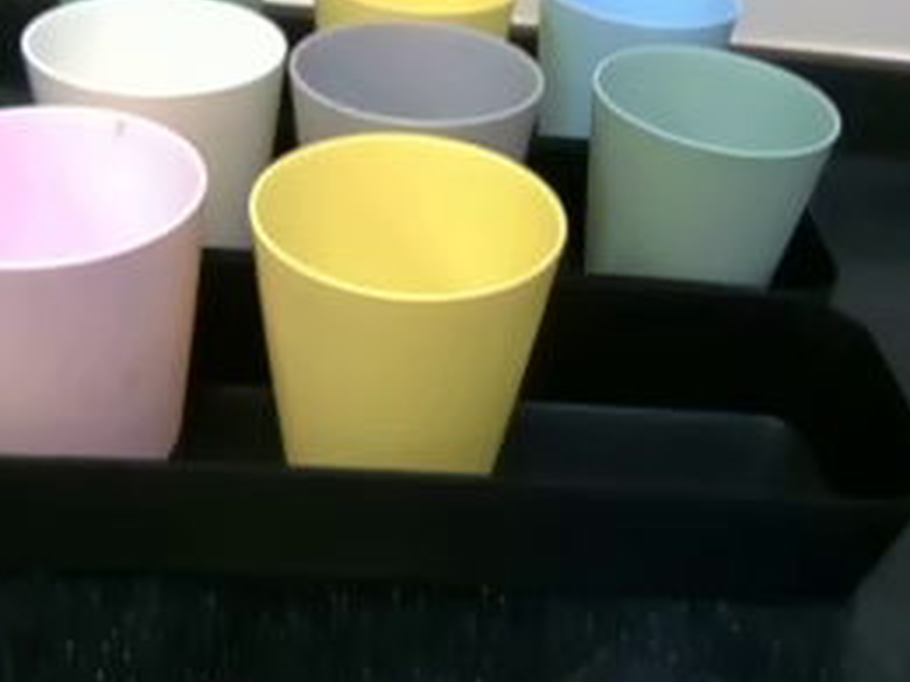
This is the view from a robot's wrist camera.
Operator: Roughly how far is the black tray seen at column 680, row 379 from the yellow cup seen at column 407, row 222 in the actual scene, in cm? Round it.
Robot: 10 cm
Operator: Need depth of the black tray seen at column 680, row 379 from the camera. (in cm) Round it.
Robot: 35 cm
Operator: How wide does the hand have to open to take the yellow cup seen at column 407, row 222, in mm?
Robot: 66 mm
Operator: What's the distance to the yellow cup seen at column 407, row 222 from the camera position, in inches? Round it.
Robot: 12 in
